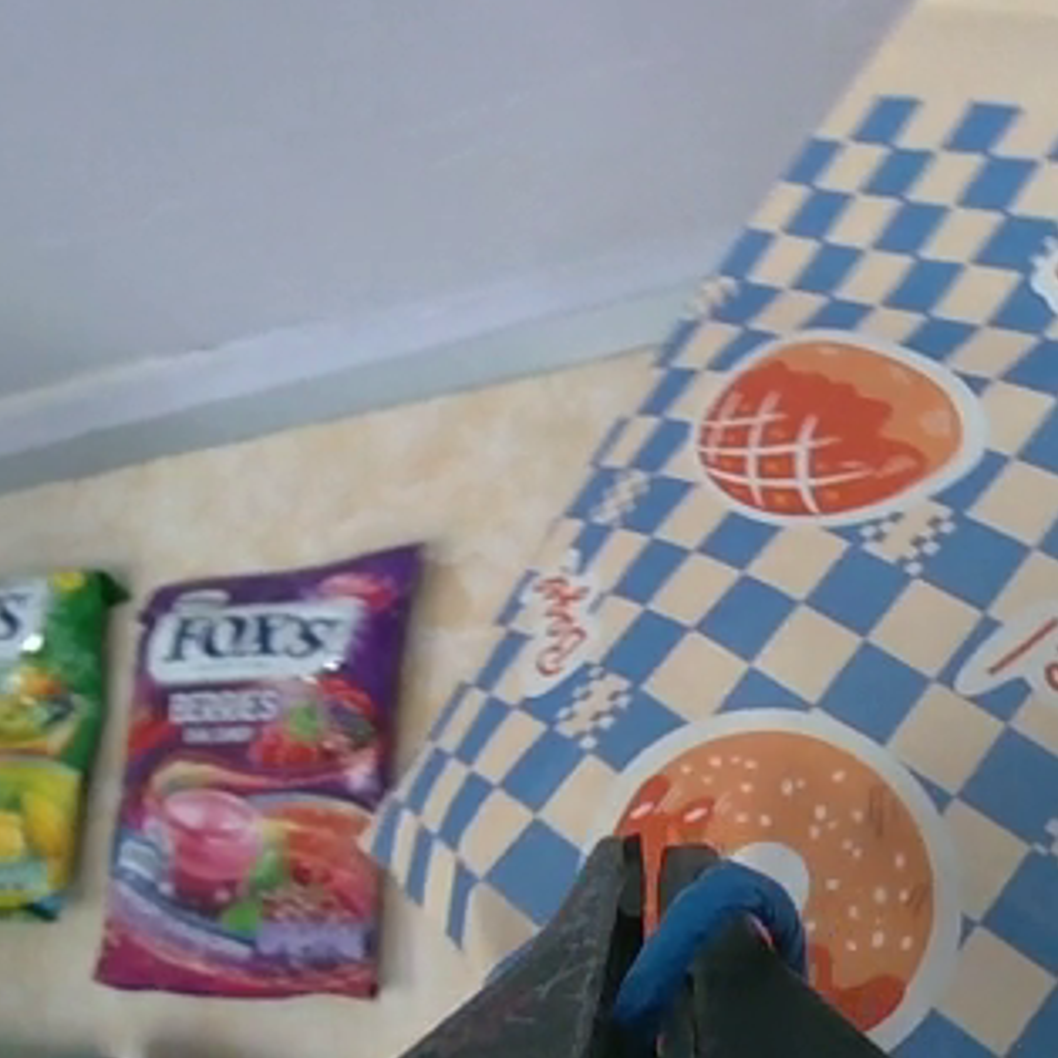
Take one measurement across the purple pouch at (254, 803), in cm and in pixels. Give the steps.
True size ≈ 15.6 cm
Edge pixels: (234, 994), (278, 576)
Size in the image = √((278 - 234)² + (994 - 576)²) = 420 px
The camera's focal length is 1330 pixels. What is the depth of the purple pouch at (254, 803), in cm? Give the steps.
Depth = focal length × true size / size in the image = 1330 × 15.6 / 420 = 49.4 cm
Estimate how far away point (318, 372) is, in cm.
53.8
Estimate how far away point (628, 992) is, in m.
0.097
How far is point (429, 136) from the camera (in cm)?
42.4
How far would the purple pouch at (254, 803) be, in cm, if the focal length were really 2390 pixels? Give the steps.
Depth = focal length × true size / size in the image = 2390 × 15.6 / 420 = 88.8 cm
